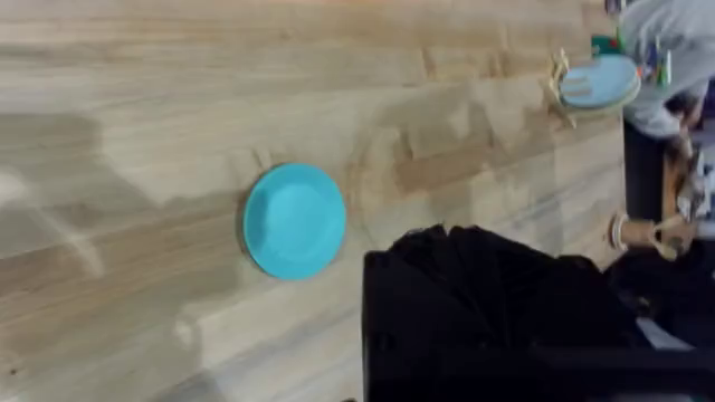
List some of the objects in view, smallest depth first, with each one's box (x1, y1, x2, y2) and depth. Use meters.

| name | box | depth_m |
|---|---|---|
| light blue plate | [244, 163, 346, 280] | 0.402 |
| light blue plate | [560, 55, 639, 108] | 0.694 |

